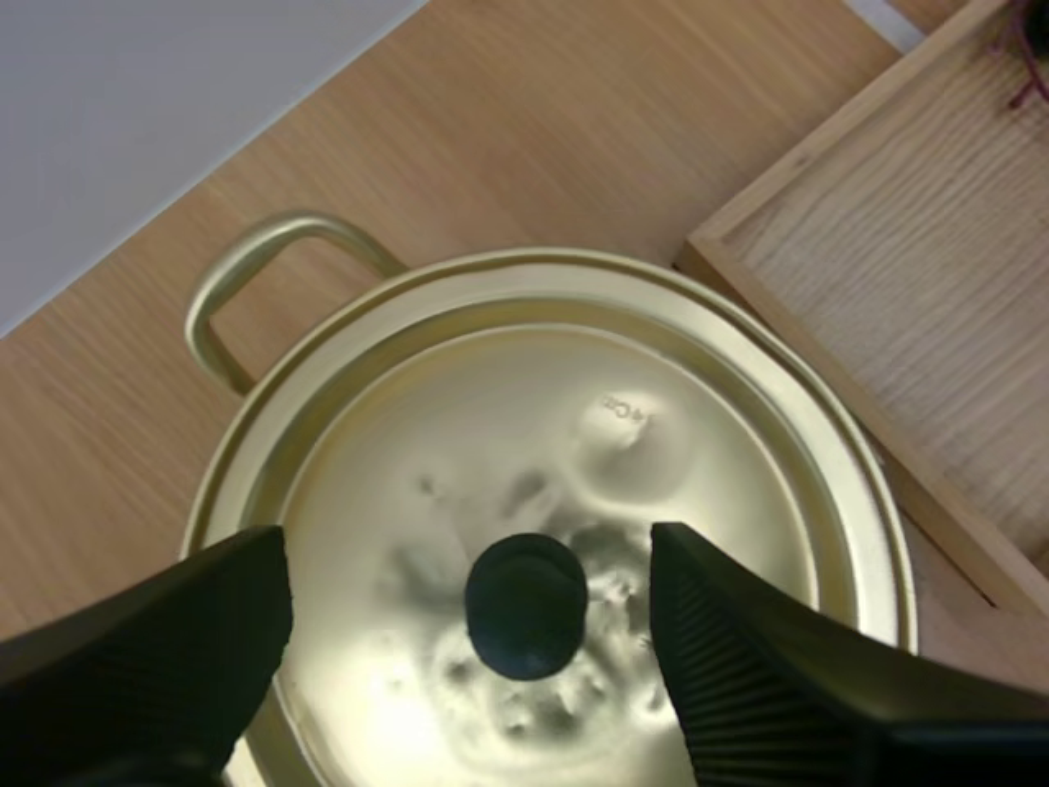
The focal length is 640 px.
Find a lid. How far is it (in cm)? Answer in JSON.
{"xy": [577, 397], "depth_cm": 15.8}
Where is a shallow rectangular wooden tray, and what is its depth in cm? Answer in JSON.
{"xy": [887, 246], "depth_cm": 22.3}
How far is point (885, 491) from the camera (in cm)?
14.6
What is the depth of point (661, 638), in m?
0.110
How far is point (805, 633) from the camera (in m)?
0.070
